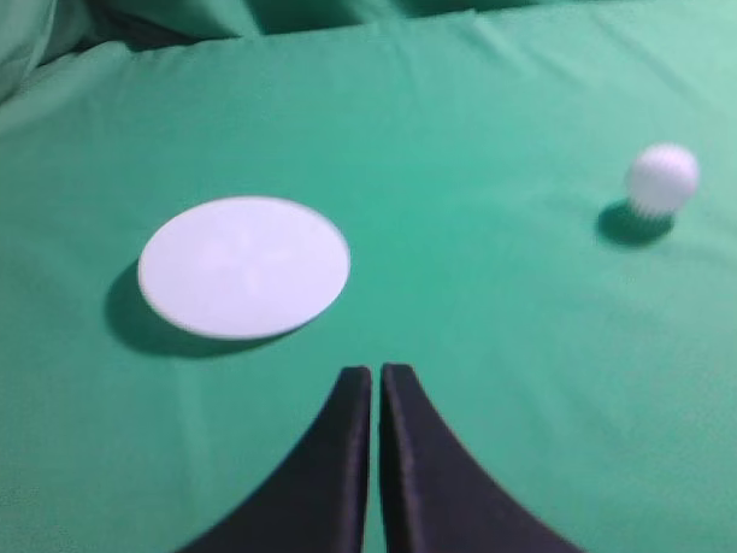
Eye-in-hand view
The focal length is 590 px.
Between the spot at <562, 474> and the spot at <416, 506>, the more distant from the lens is the spot at <562, 474>.
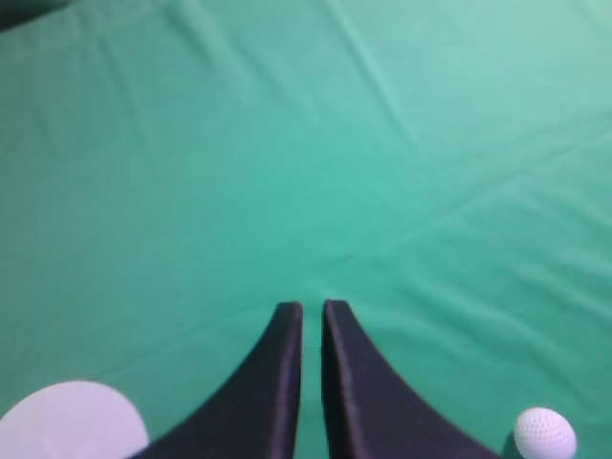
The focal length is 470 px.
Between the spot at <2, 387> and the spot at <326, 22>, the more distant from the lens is the spot at <326, 22>.
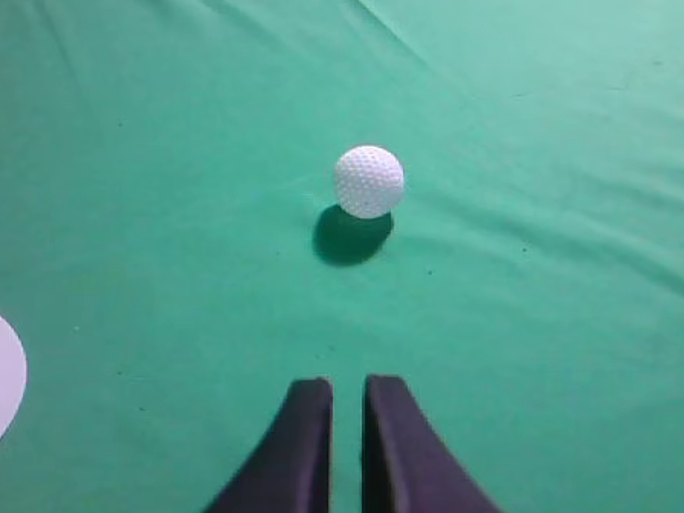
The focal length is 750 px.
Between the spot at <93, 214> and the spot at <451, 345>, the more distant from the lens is the spot at <93, 214>.
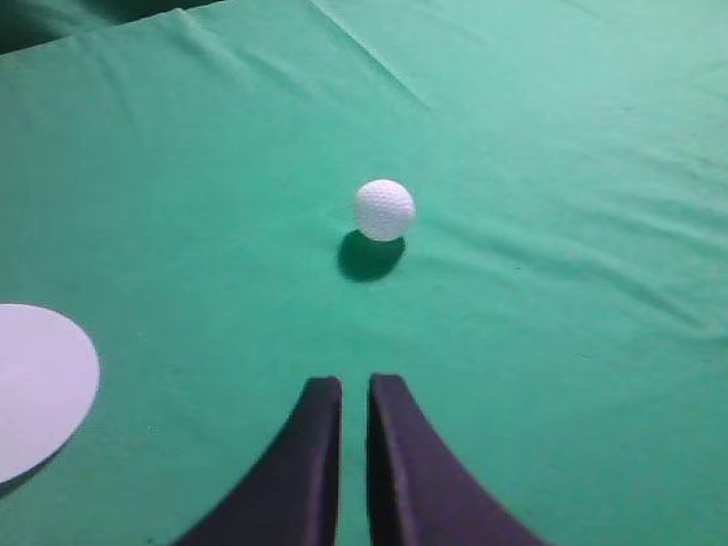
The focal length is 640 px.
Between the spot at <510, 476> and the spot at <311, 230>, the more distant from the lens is the spot at <311, 230>.
